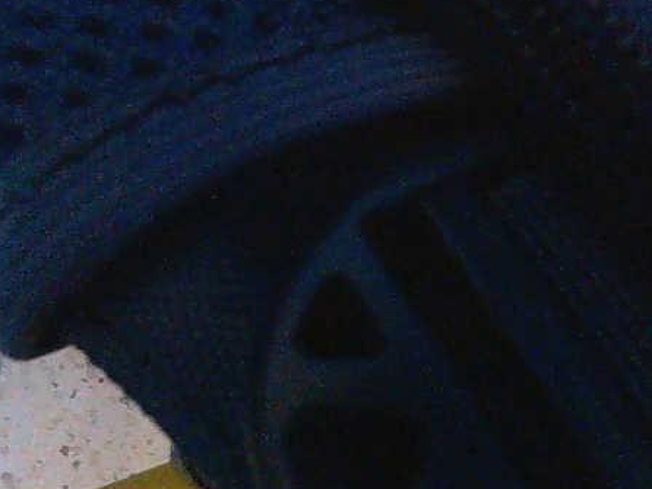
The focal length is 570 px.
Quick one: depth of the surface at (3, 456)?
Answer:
Roughly 5.5 in
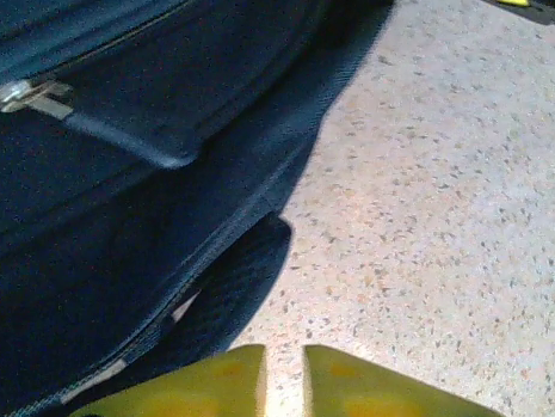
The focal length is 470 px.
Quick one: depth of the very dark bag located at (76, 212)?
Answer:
Roughly 4.7 in
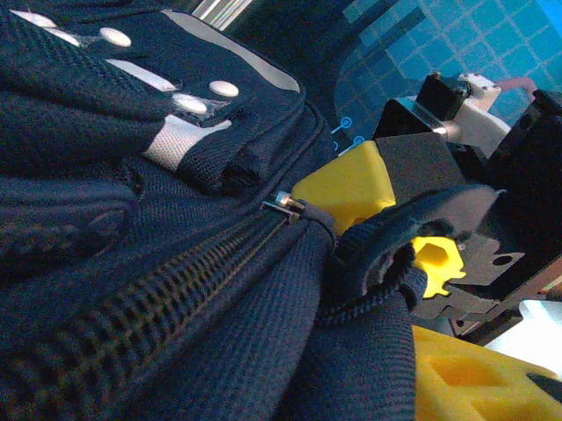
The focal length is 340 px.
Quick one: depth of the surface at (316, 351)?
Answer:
Roughly 2.4 in
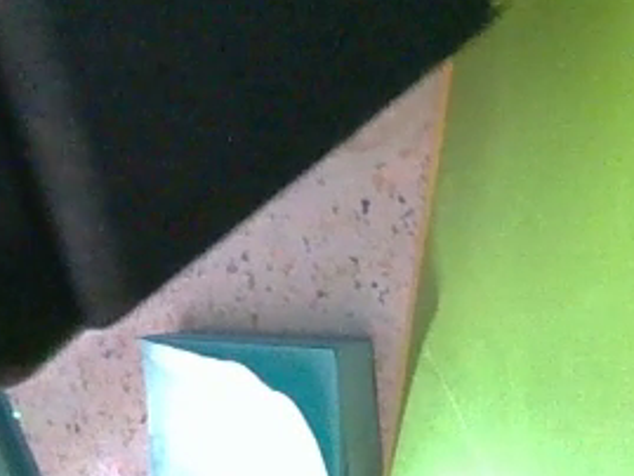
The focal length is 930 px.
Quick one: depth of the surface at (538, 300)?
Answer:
Roughly 6.7 in
